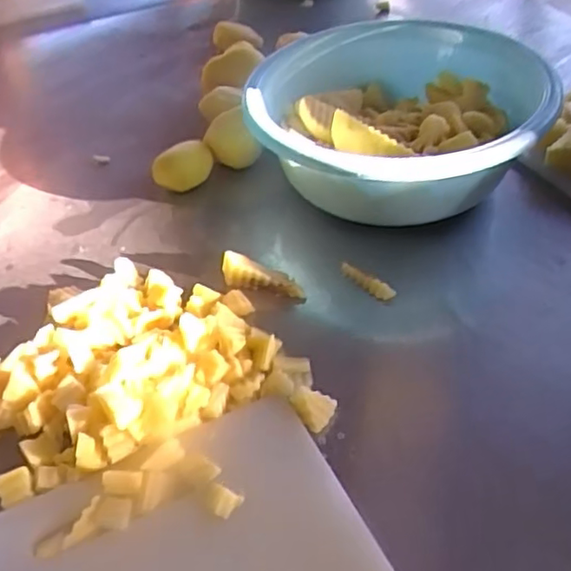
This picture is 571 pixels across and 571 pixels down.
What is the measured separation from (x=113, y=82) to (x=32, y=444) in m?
0.583

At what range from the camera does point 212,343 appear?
47.8 centimetres

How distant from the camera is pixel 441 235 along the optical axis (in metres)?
0.566

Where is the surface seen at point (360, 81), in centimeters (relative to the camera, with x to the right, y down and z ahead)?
(8.1, -22.1, 67.7)

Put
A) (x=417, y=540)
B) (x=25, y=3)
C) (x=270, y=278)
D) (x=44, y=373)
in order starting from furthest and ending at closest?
1. (x=25, y=3)
2. (x=270, y=278)
3. (x=44, y=373)
4. (x=417, y=540)

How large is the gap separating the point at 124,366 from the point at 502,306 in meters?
0.301

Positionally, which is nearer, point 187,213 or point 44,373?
point 44,373

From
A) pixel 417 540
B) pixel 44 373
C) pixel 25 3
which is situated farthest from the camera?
pixel 25 3

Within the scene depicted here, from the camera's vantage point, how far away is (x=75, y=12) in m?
1.028

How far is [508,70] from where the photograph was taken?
1.986 ft

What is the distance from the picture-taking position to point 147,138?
70.0 cm

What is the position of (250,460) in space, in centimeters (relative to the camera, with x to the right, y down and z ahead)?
(-2.3, 11.6, 41.2)

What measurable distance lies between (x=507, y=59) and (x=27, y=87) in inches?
26.50

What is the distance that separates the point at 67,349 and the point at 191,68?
1.708ft

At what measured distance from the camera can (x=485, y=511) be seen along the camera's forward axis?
389 mm

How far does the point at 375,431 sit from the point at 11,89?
761 mm

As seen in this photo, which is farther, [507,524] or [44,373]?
[44,373]

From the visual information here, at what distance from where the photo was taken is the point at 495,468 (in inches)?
16.07

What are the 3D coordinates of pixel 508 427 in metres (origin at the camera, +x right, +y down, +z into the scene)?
(0.152, 0.096, 0.427)

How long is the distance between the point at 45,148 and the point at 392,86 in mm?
422

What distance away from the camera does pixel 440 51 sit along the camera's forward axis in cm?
65.2

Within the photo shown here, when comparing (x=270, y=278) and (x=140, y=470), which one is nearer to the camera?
(x=140, y=470)

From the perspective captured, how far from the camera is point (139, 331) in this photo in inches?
18.75
